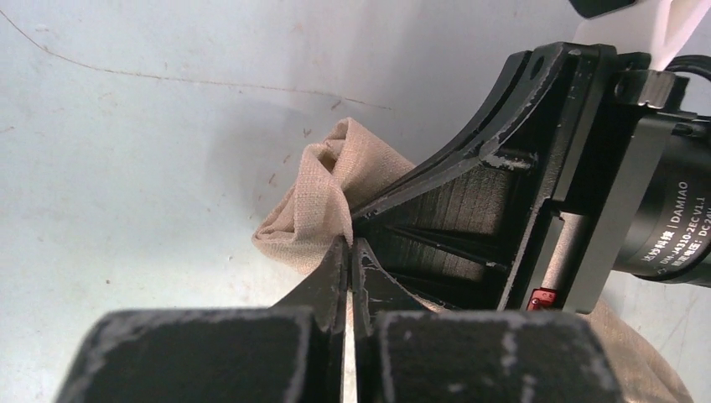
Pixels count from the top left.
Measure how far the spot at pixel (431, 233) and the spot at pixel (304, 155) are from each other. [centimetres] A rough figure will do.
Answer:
About 6 centimetres, straight-line.
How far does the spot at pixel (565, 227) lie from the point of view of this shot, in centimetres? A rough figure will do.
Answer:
Depth: 12 centimetres.
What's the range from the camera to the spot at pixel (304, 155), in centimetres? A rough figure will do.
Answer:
14 centimetres from the camera.
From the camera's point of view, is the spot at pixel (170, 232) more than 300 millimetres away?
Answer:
No
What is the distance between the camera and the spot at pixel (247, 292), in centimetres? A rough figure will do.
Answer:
Its depth is about 17 centimetres.
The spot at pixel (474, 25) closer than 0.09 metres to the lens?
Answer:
No
